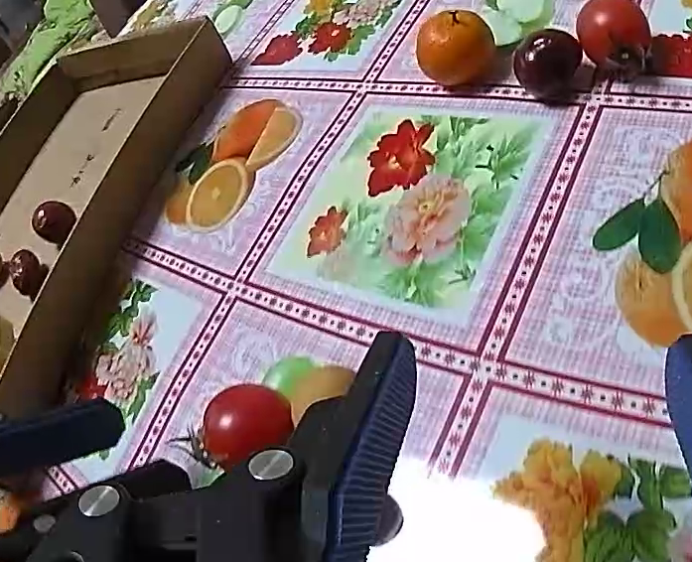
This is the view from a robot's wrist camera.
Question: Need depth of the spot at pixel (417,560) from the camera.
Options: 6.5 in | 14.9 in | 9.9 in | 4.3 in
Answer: 6.5 in

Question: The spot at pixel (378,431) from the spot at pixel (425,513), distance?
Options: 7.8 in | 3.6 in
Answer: 3.6 in

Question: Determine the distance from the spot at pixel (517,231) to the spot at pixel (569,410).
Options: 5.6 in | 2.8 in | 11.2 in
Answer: 2.8 in

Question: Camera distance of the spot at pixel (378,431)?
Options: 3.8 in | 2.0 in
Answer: 3.8 in

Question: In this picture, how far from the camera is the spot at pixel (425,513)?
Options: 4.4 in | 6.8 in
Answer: 6.8 in

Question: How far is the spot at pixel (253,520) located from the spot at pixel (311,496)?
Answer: 0.4 in.

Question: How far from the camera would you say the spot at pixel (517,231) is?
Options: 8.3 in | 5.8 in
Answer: 8.3 in

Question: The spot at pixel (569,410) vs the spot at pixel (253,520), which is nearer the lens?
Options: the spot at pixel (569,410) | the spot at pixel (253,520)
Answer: the spot at pixel (253,520)

